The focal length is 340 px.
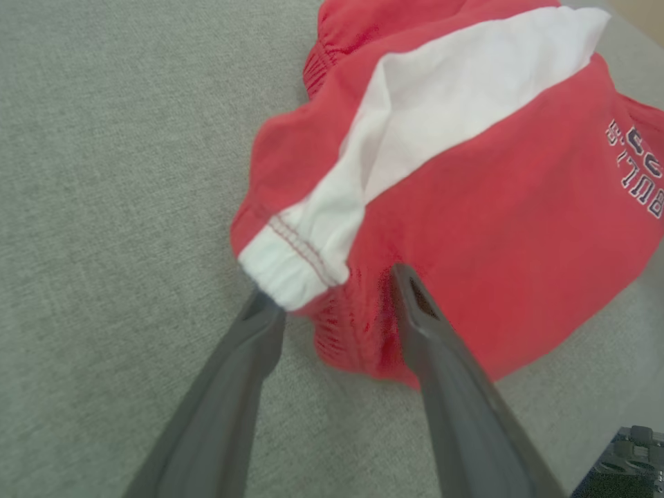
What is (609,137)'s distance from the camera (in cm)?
18.0

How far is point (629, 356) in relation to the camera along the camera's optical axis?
7.03 inches

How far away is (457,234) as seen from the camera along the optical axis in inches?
5.04

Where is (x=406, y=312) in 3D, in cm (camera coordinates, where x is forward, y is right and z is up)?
(8.7, 1.9, -1.7)

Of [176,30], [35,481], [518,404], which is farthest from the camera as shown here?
[176,30]

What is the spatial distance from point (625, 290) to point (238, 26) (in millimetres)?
285

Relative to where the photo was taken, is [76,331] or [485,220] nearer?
[76,331]

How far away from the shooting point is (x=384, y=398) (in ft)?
0.41

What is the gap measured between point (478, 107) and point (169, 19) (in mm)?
180

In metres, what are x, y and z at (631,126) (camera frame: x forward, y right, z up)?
(0.202, 0.183, 0.076)

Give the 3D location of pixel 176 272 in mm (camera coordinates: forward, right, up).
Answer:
(121, -57, -8)

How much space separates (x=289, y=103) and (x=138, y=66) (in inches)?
3.00

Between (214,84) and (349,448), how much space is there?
0.584 ft

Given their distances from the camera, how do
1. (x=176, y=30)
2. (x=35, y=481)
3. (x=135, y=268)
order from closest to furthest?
(x=35, y=481), (x=135, y=268), (x=176, y=30)

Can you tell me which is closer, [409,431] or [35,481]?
[35,481]

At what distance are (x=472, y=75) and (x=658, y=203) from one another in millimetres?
151

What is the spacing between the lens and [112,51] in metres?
0.17

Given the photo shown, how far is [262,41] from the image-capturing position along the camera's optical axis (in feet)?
0.66

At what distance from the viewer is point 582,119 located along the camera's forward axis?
6.31 inches

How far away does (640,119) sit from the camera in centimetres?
22.0

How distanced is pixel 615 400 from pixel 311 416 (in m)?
0.16

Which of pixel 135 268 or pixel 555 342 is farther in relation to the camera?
pixel 555 342

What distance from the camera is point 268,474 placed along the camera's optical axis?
0.342 feet
